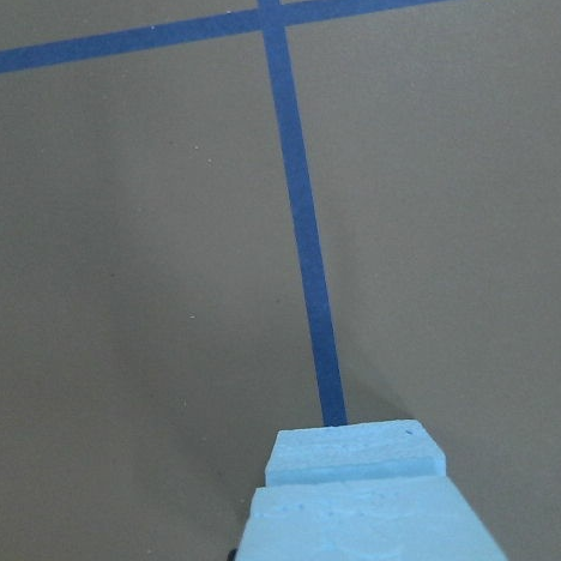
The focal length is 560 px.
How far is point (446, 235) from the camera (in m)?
0.240
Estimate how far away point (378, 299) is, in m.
0.239
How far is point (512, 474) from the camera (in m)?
0.235
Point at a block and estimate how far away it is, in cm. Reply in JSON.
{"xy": [384, 450], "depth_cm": 18.6}
